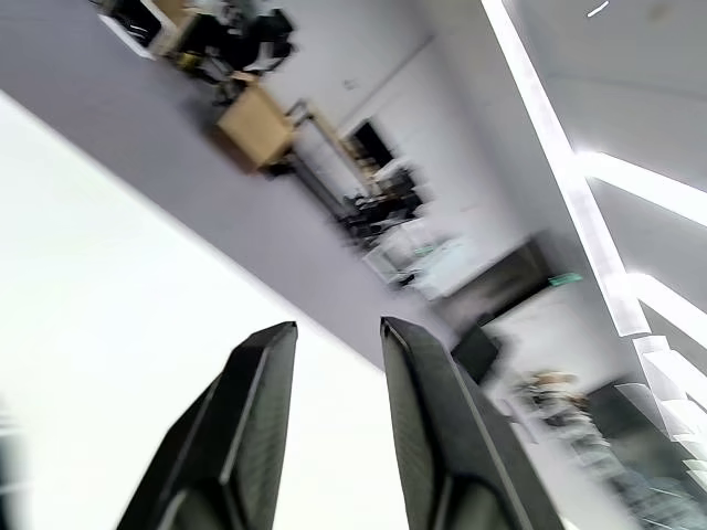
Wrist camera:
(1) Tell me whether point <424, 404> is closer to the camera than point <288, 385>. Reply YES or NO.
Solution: YES
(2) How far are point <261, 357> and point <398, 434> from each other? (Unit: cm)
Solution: The distance is about 3.6 cm.
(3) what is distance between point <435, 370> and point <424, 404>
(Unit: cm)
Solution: Close to 0.9 cm.
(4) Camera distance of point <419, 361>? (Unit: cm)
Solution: I'd say 7.0 cm.
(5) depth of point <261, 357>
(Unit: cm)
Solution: The depth is 7.2 cm.
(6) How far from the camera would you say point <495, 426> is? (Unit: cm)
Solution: It's roughly 5.9 cm from the lens.
